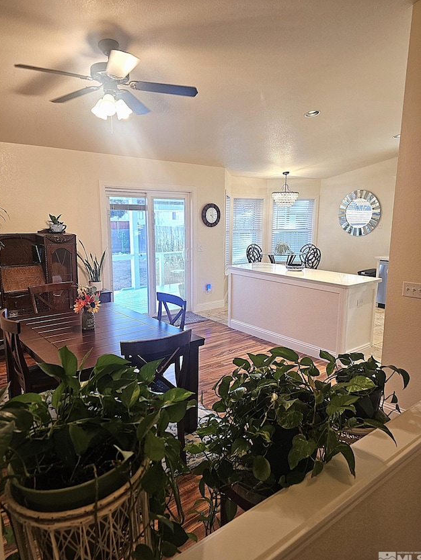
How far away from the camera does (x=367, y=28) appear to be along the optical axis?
247 cm

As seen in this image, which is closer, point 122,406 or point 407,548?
point 122,406

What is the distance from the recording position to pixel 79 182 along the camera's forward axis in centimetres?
473

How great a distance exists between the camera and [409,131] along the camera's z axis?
2.31 m

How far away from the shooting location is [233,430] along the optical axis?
104cm

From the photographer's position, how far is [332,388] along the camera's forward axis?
41.8 inches

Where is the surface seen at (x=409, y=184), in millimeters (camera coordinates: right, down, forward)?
(1310, -625, 2343)

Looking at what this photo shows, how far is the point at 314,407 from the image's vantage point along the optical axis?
1.00 metres

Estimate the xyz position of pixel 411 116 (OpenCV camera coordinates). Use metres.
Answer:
(1.30, -1.06, 2.30)

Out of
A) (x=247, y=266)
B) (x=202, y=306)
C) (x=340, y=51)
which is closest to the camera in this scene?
(x=340, y=51)

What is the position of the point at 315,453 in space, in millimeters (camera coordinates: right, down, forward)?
(291, 484, 995)

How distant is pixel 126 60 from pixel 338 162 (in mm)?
5217

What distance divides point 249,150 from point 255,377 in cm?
475

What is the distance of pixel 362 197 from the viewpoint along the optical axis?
23.2 ft

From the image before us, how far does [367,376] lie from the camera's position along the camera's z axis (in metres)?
1.23

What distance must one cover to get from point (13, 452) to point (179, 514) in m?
0.49

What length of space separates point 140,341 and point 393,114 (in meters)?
4.24

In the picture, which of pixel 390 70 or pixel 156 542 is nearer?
pixel 156 542

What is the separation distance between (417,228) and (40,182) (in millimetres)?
4123

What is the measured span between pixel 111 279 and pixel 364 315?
3395 mm

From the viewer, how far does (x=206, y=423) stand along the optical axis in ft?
3.70

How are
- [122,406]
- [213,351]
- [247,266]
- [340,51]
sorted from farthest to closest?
[247,266], [213,351], [340,51], [122,406]

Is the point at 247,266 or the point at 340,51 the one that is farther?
the point at 247,266
